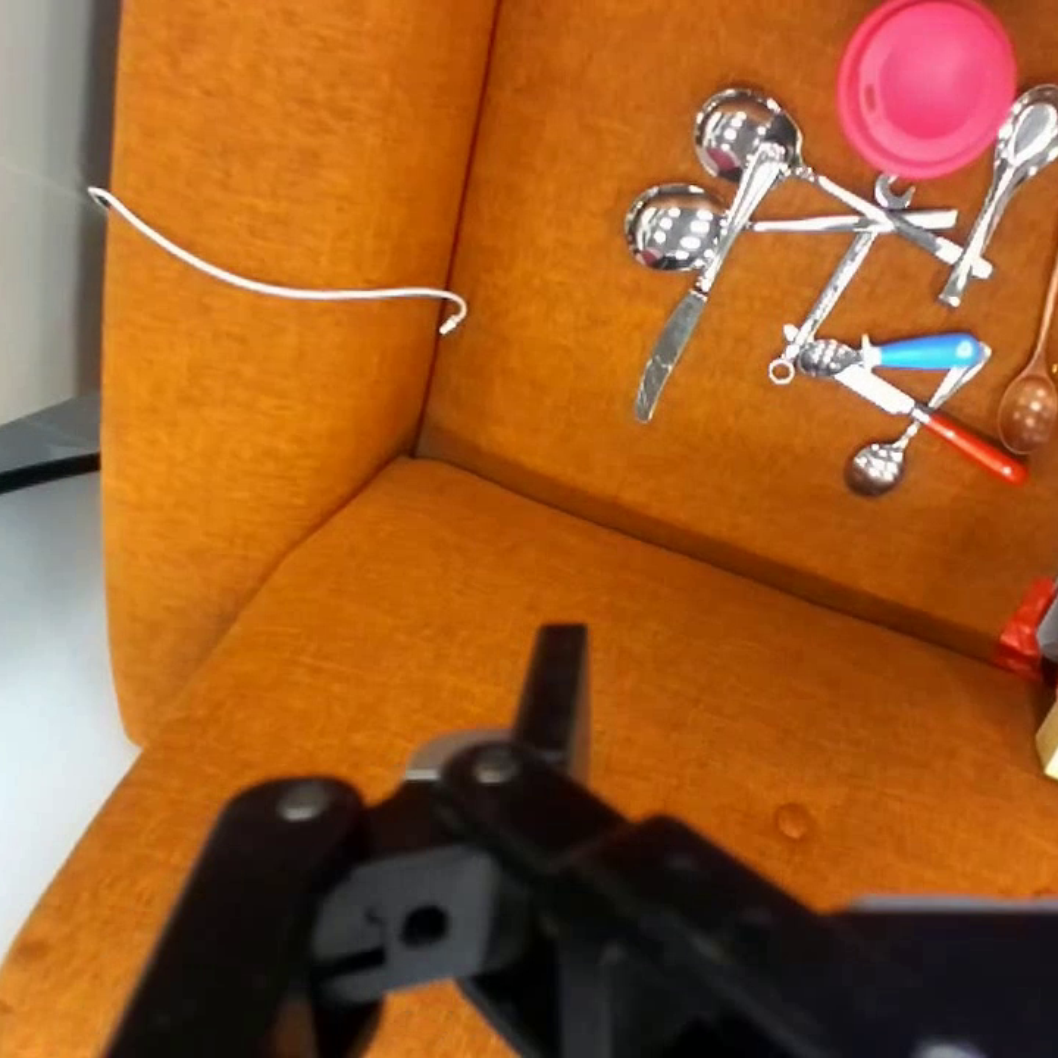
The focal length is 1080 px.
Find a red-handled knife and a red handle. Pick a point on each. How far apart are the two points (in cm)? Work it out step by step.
Red-handled knife: at (860, 379), depth: about 83.1 cm
Red handle: at (939, 423), depth: about 83.2 cm
Gap in the image plane: about 7.0 cm
Depth gap = 83.2 - 83.1 = 0.1 cm
Total distance = sqrt(gap in the image plane^2 + depth gap^2) = sqrt(7.0^2 + 0.1^2) = 7.0 cm
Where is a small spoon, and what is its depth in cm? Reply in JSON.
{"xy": [1030, 398], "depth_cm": 81.1}
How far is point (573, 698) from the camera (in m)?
0.134
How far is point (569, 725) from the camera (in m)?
0.127
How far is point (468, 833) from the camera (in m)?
0.108
